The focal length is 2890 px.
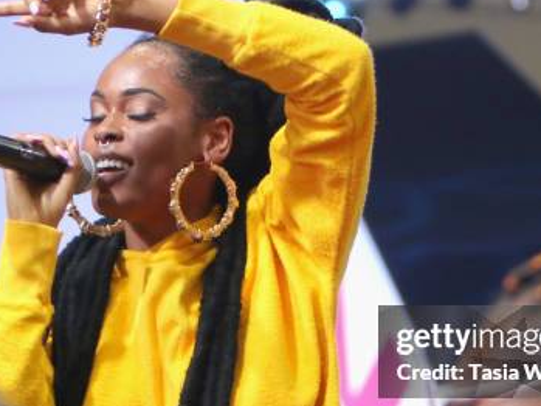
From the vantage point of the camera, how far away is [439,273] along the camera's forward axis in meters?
15.3

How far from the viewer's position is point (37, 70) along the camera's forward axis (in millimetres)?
6601

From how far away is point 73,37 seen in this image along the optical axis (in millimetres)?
6644

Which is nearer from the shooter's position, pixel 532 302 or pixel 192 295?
pixel 532 302

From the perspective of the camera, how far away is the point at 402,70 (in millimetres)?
15665

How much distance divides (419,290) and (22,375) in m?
11.3

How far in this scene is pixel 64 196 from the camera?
4102 mm

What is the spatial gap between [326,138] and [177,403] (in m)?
0.43

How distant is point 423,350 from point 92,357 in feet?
3.47

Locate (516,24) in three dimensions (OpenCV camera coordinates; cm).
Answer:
(136, -99, 1598)

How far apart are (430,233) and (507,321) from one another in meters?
12.3

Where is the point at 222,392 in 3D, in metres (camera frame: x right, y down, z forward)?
(-0.07, 0.27, 4.05)

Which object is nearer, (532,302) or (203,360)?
(532,302)

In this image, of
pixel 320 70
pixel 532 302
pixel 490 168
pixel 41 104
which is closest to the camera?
pixel 532 302

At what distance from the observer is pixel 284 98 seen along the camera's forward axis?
4551mm

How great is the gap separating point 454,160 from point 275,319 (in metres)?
11.4

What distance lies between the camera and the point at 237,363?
412 cm

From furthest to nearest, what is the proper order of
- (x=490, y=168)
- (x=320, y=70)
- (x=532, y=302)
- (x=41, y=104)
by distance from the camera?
(x=490, y=168) → (x=41, y=104) → (x=320, y=70) → (x=532, y=302)

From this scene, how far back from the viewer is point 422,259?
1539cm

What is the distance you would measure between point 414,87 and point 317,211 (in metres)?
11.4

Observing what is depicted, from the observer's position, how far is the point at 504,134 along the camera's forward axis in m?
15.5

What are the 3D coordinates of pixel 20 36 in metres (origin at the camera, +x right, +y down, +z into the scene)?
(-0.59, -0.39, 6.84)

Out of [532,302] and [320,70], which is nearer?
[532,302]
